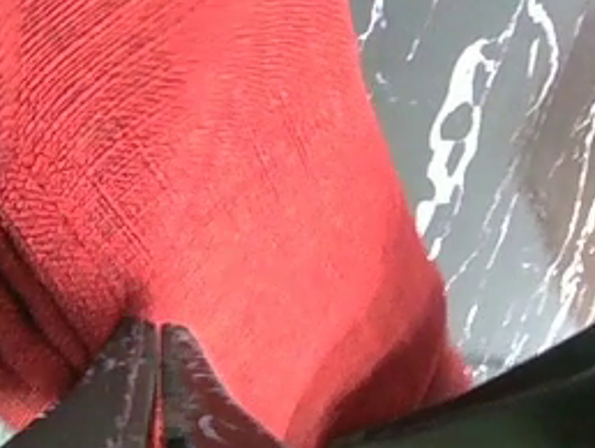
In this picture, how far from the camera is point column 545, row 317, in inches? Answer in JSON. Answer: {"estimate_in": 14.0}
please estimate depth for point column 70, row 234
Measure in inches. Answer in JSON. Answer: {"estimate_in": 5.0}
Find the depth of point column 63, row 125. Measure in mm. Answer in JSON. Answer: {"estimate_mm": 121}
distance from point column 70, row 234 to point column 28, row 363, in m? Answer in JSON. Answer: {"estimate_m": 0.023}
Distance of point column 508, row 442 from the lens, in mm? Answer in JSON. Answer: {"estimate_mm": 215}
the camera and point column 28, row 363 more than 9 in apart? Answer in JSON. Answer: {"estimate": false}
